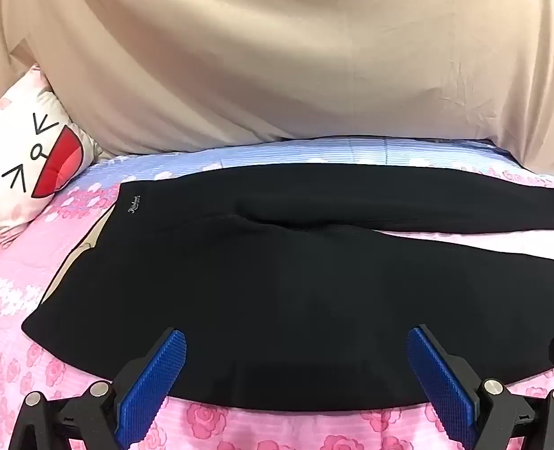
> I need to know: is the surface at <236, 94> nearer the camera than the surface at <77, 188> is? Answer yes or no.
Yes.
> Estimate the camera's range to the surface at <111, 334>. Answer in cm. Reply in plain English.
I'd estimate 22.7 cm.
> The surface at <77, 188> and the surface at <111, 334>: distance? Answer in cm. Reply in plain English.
Around 49.2 cm.
